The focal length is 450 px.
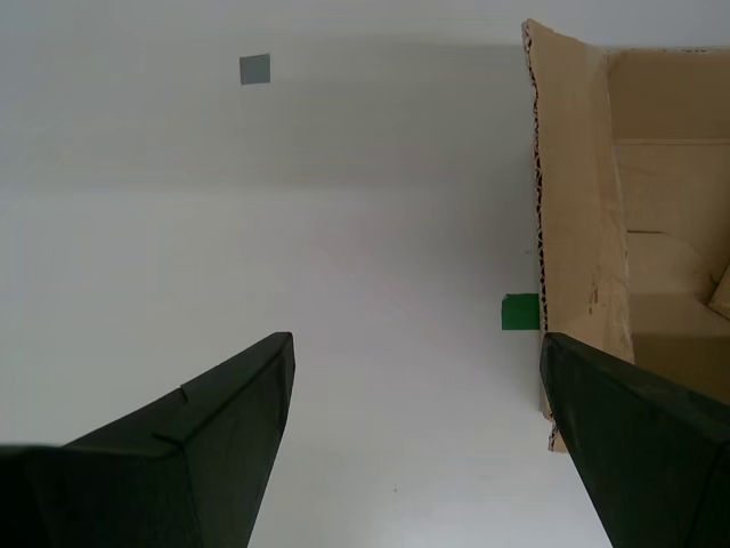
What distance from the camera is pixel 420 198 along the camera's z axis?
1.077 ft

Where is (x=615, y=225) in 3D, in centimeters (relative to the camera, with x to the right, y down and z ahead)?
(10.9, -2.4, 20.0)

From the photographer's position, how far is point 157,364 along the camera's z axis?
1.060 feet

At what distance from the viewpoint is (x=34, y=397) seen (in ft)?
1.062

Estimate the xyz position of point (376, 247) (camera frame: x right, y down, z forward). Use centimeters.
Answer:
(0.2, -2.3, 32.6)

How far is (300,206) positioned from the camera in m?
0.332

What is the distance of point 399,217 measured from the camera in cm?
32.7

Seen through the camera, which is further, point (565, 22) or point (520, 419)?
point (565, 22)

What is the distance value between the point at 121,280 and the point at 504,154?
30.0 cm

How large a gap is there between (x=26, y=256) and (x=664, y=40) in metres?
0.504

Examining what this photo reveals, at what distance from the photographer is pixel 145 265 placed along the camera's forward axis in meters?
0.333

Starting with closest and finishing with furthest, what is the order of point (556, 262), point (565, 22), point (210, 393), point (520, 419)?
1. point (210, 393)
2. point (556, 262)
3. point (520, 419)
4. point (565, 22)

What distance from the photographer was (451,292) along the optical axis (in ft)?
1.047

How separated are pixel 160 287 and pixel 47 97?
0.183 metres

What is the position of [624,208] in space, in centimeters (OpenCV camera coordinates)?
(17.5, -4.9, 31.0)

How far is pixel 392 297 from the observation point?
321 mm

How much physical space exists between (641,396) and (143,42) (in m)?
0.419

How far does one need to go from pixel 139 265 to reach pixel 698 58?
1.212 ft

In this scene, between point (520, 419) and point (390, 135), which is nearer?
point (520, 419)

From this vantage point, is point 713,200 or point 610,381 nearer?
point 610,381

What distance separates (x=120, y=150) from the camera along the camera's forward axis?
0.344 m

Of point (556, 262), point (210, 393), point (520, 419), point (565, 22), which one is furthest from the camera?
point (565, 22)

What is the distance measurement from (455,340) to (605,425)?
0.237 meters
